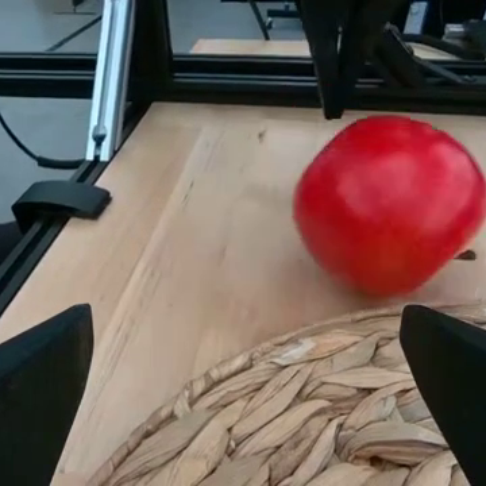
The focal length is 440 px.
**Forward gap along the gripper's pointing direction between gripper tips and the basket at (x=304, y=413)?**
Roughly 3.3 centimeters.

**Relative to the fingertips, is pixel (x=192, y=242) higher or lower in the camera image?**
Higher.

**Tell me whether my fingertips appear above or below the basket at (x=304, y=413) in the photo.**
Above.

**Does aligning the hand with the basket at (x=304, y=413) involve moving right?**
yes

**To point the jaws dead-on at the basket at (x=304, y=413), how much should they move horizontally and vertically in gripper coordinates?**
Right: 2.3 centimeters, down: 6.0 centimeters.

